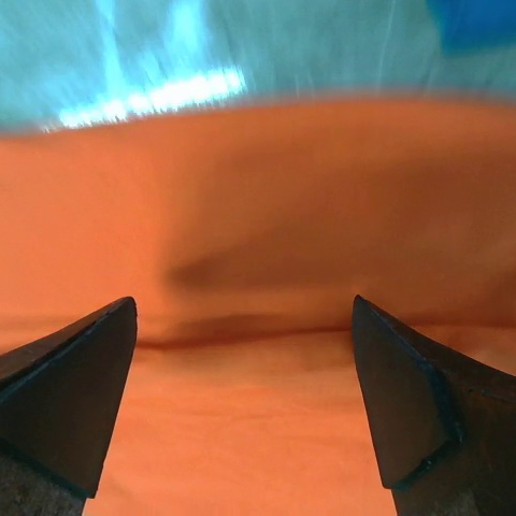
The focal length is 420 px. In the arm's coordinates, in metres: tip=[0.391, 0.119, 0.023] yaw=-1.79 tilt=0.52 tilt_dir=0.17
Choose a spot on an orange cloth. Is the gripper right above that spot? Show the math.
Orange cloth: at (244, 223)
Where the gripper would land: (250, 291)
Offset right in the image ≈ -0.002 m
Offset up in the image ≈ 0.027 m
Image right, in the arm's axes = (cos(yaw), sin(yaw)) = (cos(-1.79), sin(-1.79)) = (-0.217, -0.976)
Image up, in the arm's axes = (-sin(yaw), cos(yaw)) = (0.976, -0.217)
Move = offset right × image right + offset up × image up = -0.002 × (-0.217, -0.976) + 0.027 × (0.976, -0.217) = (0.027, -0.004) m
Goal = tip + move = (0.391, 0.119) + (0.027, -0.004) = (0.418, 0.115) m
Distance to move = √(0.027² + (-0.004)²) = 0.027 m
Lined up (within 0.02 m)? 0.027 ≥ 0.02, so no
